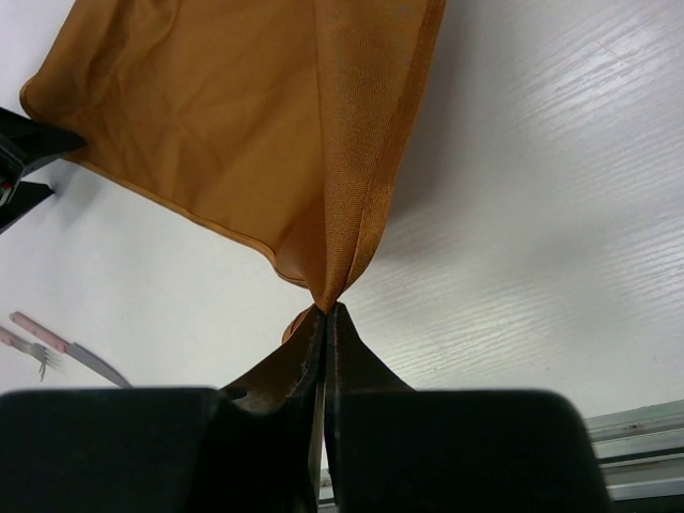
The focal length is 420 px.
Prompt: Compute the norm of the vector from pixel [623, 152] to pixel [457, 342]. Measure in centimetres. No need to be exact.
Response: about 14 centimetres

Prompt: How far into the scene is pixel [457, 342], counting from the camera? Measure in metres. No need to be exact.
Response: about 0.27 metres

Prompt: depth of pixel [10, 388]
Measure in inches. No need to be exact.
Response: about 23 inches

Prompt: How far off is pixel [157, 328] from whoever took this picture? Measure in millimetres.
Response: about 402 millimetres

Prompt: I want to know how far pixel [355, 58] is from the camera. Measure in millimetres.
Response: about 185 millimetres

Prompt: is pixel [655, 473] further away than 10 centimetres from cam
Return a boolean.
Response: true

